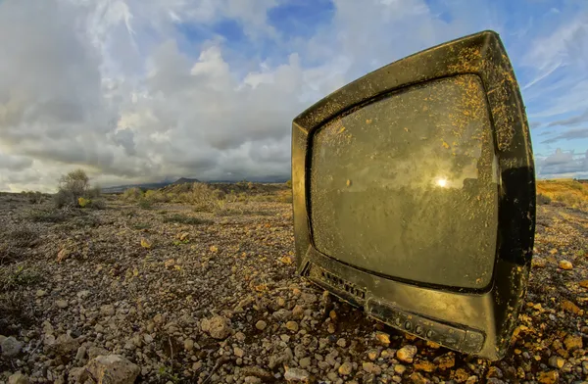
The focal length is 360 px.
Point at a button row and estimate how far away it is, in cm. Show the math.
Position in the image: (427, 328)
Edges: (367, 308), (481, 346)
Size in the image = √((481 - 367)² + (346 - 308)²) = 120 px
Actual size ≈ 14.8 cm
Depth = focal length × actual size / size in the image = 360 × 14.8 / 120 = 44.4 cm
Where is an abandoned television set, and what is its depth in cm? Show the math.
Position in the image: (421, 196)
Edges: (413, 55), (430, 340)
Size in the image = √((430 - 413)² + (340 - 55)²) = 286 px
Actual size ≈ 35.3 cm
Depth = focal length × actual size / size in the image = 360 × 35.3 / 286 = 44.4 cm
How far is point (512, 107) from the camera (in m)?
0.36
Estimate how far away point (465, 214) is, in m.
0.41
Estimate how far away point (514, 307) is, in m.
0.38
